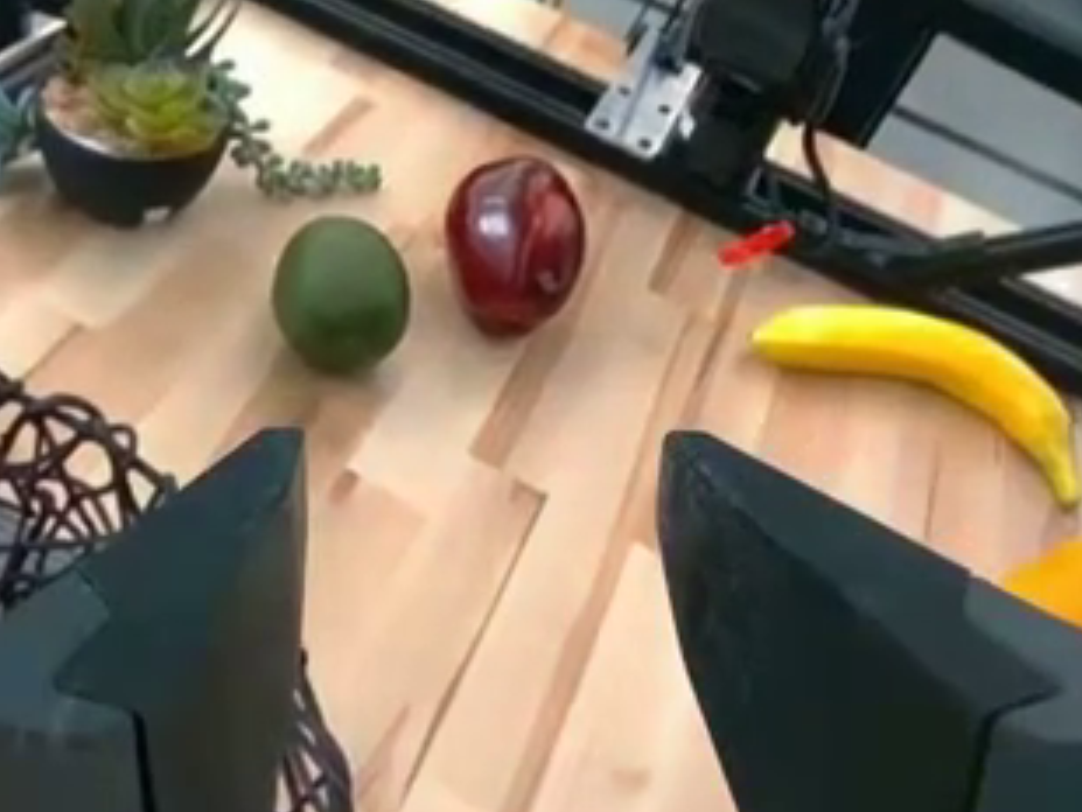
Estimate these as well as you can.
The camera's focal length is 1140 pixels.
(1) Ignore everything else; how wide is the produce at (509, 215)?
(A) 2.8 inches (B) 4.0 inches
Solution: A
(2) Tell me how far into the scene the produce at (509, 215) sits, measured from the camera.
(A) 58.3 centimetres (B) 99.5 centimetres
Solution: A
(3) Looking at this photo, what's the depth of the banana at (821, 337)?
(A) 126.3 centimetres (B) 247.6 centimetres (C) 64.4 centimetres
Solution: C
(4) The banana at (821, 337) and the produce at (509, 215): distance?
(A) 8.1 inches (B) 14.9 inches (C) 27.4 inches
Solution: A
